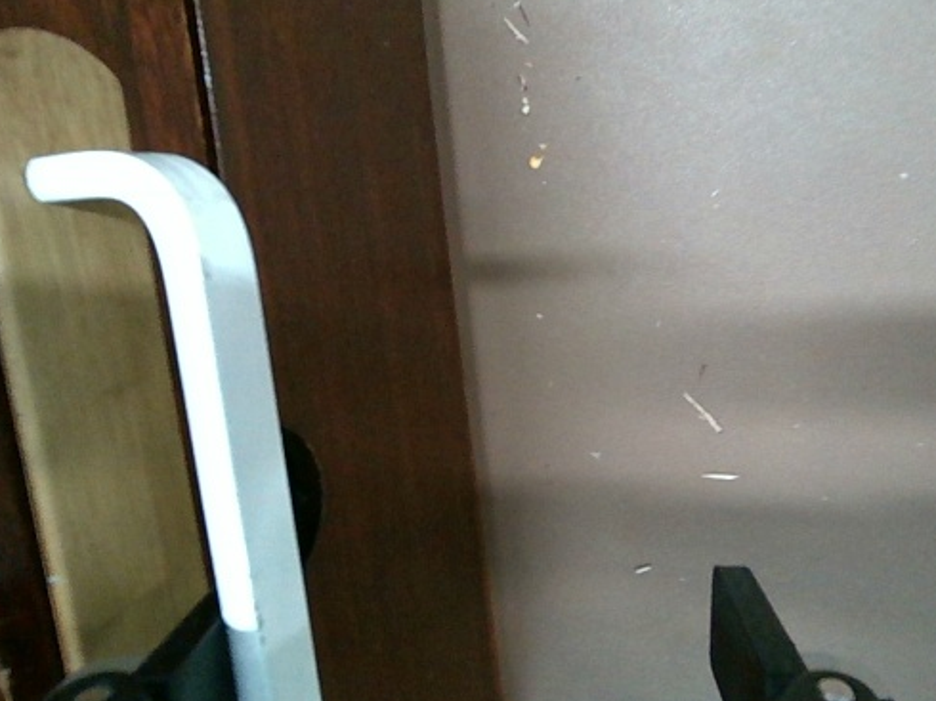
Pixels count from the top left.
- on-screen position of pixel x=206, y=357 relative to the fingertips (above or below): above
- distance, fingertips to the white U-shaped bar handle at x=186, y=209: 4.0 inches
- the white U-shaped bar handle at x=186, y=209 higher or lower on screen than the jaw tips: higher
